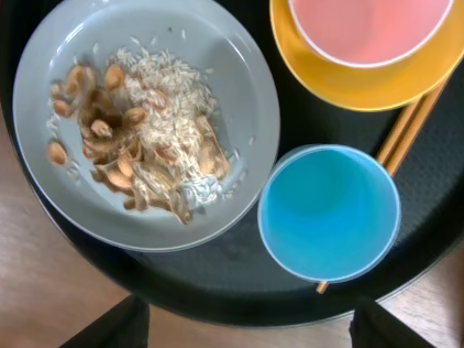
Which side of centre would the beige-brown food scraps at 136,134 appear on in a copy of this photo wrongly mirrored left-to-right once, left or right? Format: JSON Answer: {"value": "right"}
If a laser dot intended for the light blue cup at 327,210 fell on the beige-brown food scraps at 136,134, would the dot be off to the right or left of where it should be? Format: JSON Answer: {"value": "left"}
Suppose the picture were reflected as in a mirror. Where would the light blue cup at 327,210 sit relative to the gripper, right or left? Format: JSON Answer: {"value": "left"}
